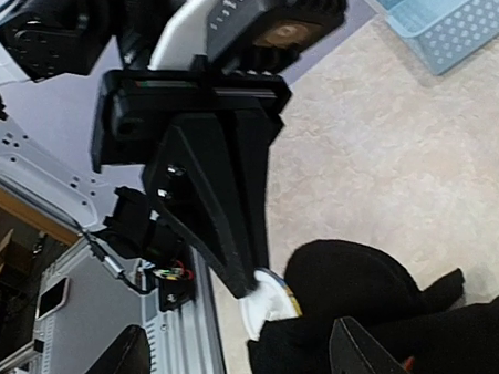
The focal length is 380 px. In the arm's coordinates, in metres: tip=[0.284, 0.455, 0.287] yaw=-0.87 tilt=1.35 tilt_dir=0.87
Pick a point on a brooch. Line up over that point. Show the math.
Brooch: pixel (276, 304)
Spot straight below the gripper: (317, 369)
Offset right in the image ≈ -0.009 m
Offset up in the image ≈ 0.027 m
Image right, in the arm's axes = (cos(yaw), sin(yaw)) = (cos(-0.87), sin(-0.87)) = (0.645, -0.764)
Image up, in the arm's axes = (-sin(yaw), cos(yaw)) = (0.764, 0.645)
Move = offset right · image right + offset up · image up = -0.009 · (0.645, -0.764) + 0.027 · (0.764, 0.645) = (0.015, 0.024) m
New position = tip + move = (0.284, 0.455) + (0.015, 0.024) = (0.299, 0.479) m
Distance to move = √(0.015² + 0.024²) = 0.028 m
Lined up already (within 0.02 m)? 0.028 ≥ 0.02, so no
